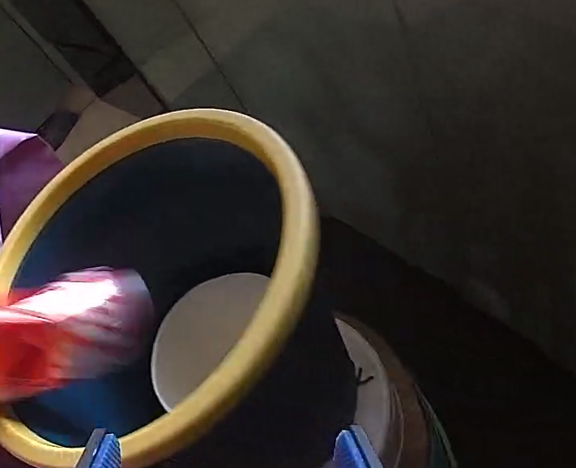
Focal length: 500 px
### Is the camera closer to point (417, 60) than to point (216, 421)?
Options: No | Yes
No

### Is the camera closer to point (409, 274) than to point (11, 142)?
Options: No | Yes
No

### Is the camera closer to point (185, 81) than to point (470, 220)?
Options: No | Yes
No

### Give me the depth of point (515, 226).
Options: 53cm | 7cm | 13cm | 26cm
53cm

